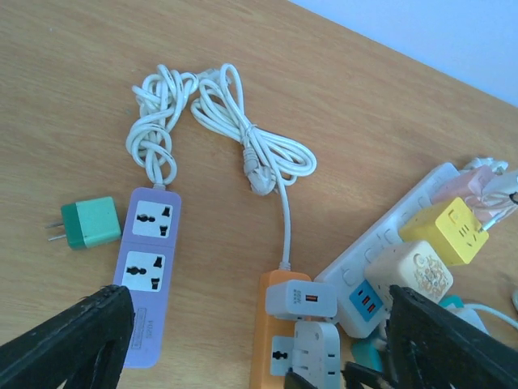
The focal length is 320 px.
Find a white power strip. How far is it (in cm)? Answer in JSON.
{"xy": [358, 316], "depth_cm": 34.0}
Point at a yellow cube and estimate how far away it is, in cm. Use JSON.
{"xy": [448, 224], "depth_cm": 35.0}
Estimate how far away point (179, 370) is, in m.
0.293
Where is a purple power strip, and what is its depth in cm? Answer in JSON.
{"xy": [146, 254], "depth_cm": 29.0}
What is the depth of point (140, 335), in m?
0.266
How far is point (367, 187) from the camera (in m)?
0.446
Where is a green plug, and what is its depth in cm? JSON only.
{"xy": [91, 222], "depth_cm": 28.7}
